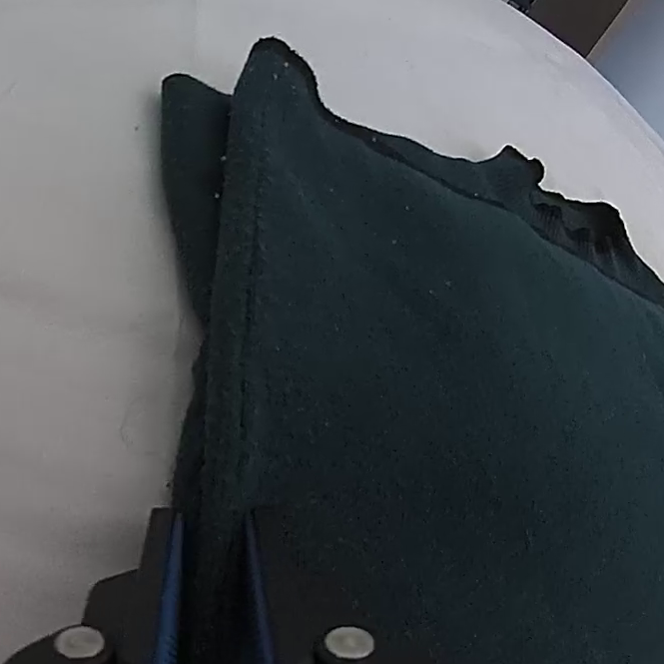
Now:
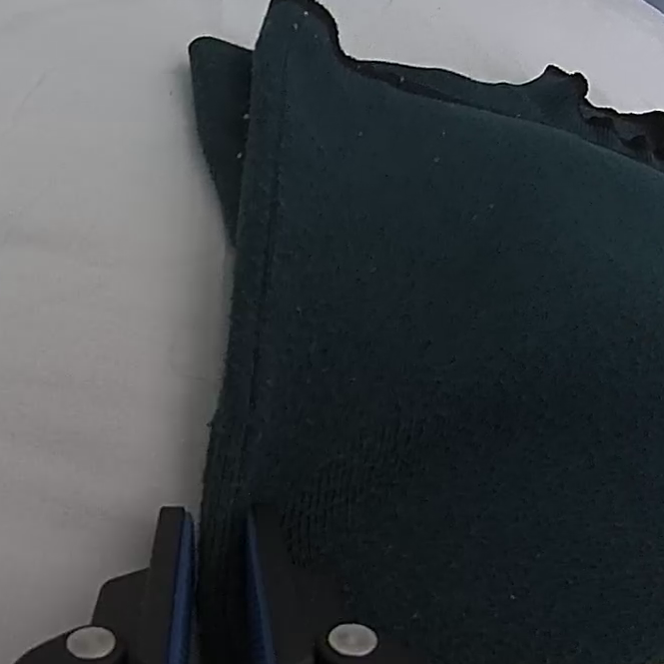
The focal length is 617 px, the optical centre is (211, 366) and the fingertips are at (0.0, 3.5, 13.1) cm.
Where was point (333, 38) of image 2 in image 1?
[312, 90]
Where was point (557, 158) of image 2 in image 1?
[508, 244]
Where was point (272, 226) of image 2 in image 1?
[253, 267]
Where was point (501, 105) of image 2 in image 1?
[460, 181]
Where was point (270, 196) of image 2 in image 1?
[251, 238]
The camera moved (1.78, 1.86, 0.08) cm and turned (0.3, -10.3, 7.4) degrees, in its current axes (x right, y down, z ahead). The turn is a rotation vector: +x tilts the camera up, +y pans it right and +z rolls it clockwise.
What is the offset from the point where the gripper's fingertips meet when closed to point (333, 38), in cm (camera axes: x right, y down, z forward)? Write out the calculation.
Match in image 1: (312, 90)
Lens distortion: too large to triangulate
Depth by eye ≈ 23.3 cm
Right of the camera ≈ 5.3 cm
Down from the camera ≈ -14.0 cm
Offset = (right, down, depth) − fingertips = (5.3, -14.0, 23.3) − (0.0, 3.5, 13.1) = (5.3, -17.5, 10.2) cm
Is that point where the fingertips would close? no
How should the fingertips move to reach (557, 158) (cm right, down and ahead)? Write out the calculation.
Match in image 1: (508, 244)
Lens distortion: too large to triangulate
Depth by eye ≈ 21.5 cm
Right of the camera ≈ 14.3 cm
Down from the camera ≈ -8.6 cm
Offset = (right, down, depth) − fingertips = (14.3, -8.6, 21.5) − (0.0, 3.5, 13.1) = (14.3, -12.1, 8.4) cm
Is that point where the fingertips would close? no
